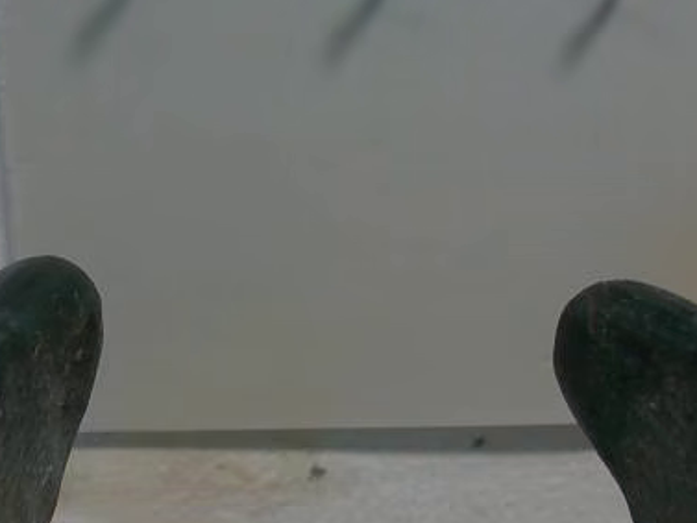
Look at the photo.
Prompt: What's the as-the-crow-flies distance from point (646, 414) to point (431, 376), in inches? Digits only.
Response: 5.2

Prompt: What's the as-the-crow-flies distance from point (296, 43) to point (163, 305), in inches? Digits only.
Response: 3.0

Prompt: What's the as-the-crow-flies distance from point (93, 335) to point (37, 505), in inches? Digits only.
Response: 0.9

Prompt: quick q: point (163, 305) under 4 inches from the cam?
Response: no

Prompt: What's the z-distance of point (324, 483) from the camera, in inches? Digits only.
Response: 8.9

